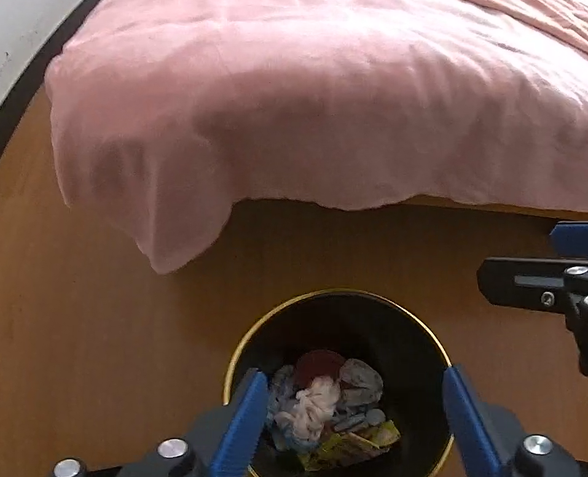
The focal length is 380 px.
Prompt: Compute the depth of the spot at (128, 100) in camera coordinates. Round it. Don't use digits.
Response: thirty centimetres

Prompt: Depth estimate for the spot at (67, 290), please. Round it. Don't use digits.
Response: sixty-five centimetres

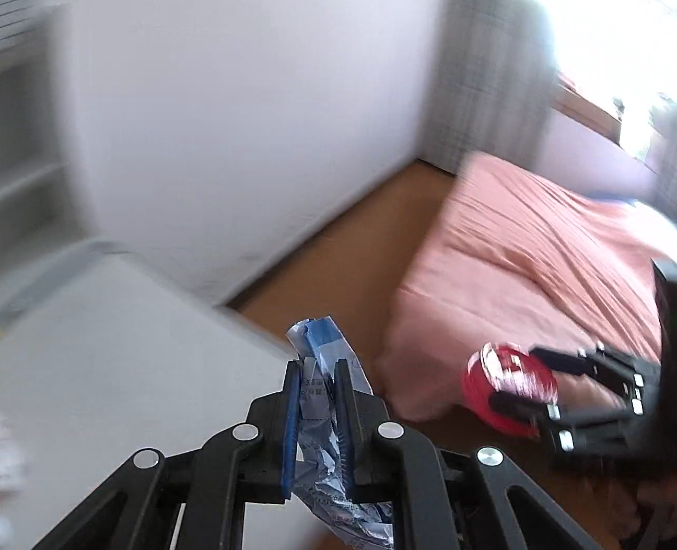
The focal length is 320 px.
Prompt: Compute the depth of the spot at (61, 248) in camera coordinates. Round it. Don't use digits.
Response: thirty-two centimetres

Prompt: Depth estimate for the spot at (552, 220), please. Round it. Don't use digits.
Response: one hundred thirty-one centimetres

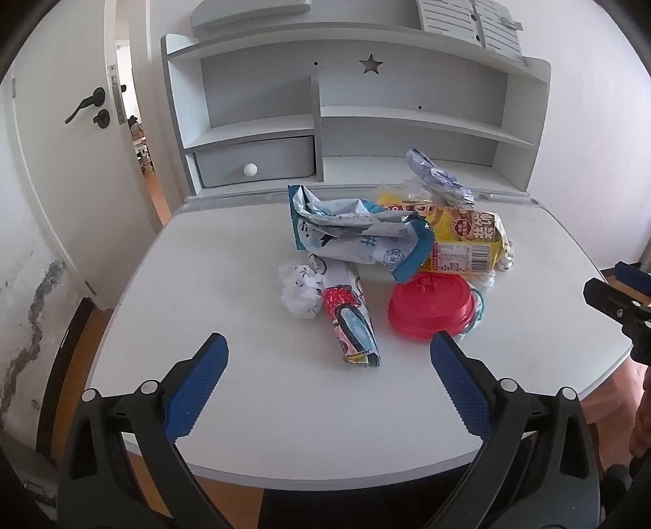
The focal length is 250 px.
Prompt: Compute the depth of the spot at (453, 127) in camera coordinates. Round it. Don't use digits.
Response: thirty-six centimetres

Prompt: Depth estimate for the spot at (403, 422), please. Round it. Don't use digits.
Response: sixteen centimetres

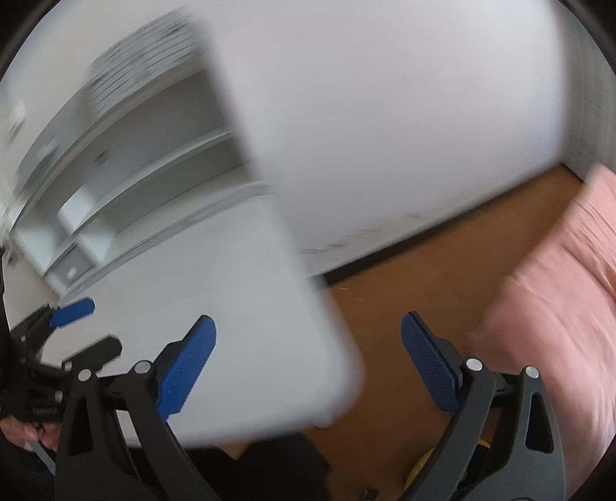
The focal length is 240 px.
Prompt: Compute the depth of the spot at (414, 277) in camera coordinates. Round it. Don't use digits.
Response: ninety-six centimetres

Prompt: Depth estimate for the spot at (241, 134), please. Round it. Don't use digits.
Response: forty centimetres

